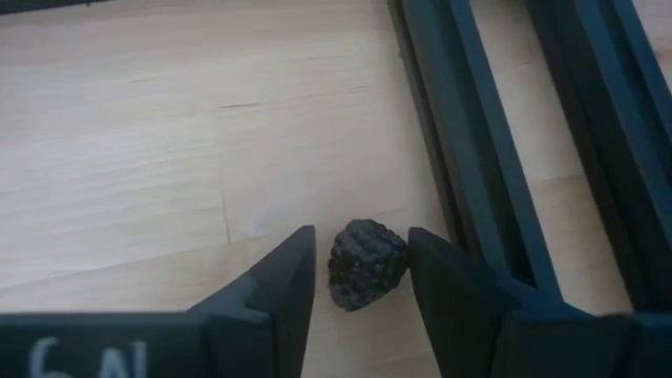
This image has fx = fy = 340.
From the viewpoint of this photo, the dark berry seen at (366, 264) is 10.0 centimetres away.
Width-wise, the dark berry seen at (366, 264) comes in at 2.3 centimetres.
